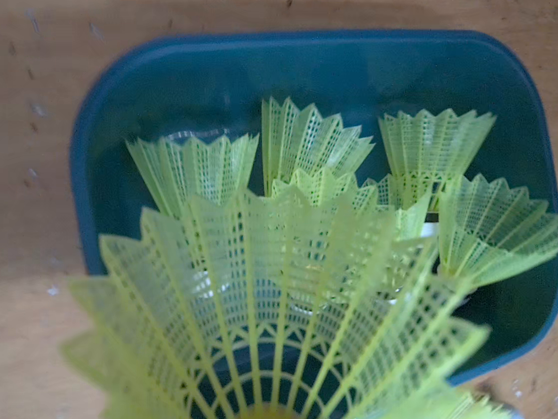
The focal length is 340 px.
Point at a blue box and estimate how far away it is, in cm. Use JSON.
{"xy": [196, 84], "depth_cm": 15.3}
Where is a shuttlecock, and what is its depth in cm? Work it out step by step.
Position in the image: (502, 234)
Opposite edges: (501, 279), (503, 178)
Size in pixels = √((503 - 501)² + (279 - 178)²) = 101 px
Physical size ≈ 5.2 cm
Depth = focal length × physical size / size in pixels = 340 × 5.2 / 101 = 17.5 cm
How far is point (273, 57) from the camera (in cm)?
14.8
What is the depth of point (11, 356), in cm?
16.8
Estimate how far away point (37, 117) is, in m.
0.172
